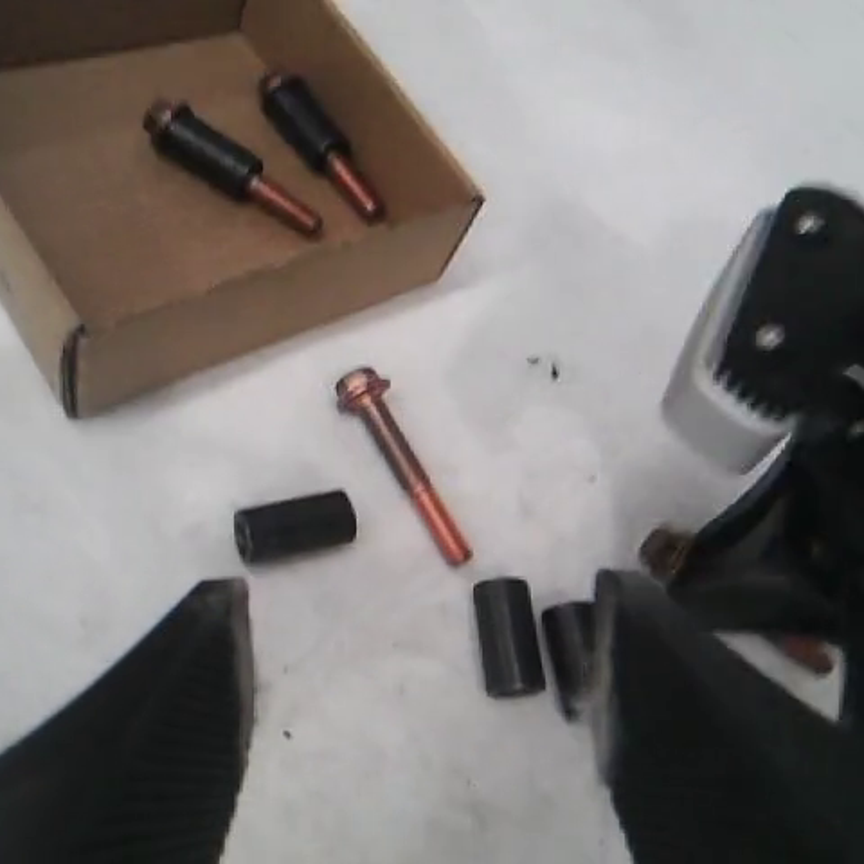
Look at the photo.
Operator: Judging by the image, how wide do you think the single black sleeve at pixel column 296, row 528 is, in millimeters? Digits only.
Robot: 17
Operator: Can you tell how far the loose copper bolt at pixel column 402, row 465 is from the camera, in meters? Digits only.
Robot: 0.285
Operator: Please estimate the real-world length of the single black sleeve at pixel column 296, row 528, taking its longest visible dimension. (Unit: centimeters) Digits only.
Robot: 3.6
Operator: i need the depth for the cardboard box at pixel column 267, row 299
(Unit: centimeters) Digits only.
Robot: 26.7
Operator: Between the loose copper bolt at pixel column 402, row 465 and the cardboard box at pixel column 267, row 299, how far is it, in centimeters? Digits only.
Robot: 6.8
